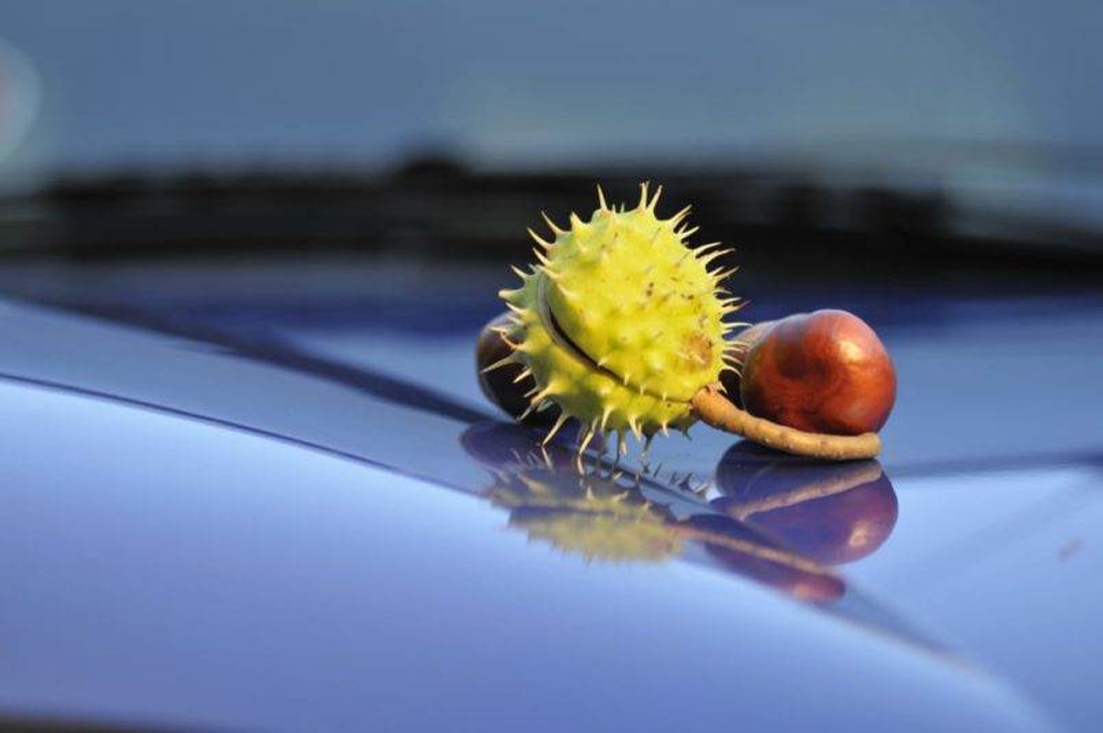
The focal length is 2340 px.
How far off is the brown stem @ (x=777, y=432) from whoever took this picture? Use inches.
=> 20.1
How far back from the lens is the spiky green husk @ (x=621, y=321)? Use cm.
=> 49.2
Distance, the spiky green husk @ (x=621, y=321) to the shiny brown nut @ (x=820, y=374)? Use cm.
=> 4.9
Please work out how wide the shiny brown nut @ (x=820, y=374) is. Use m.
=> 0.034
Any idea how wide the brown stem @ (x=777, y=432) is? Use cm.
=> 0.5
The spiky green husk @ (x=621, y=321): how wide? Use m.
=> 0.054
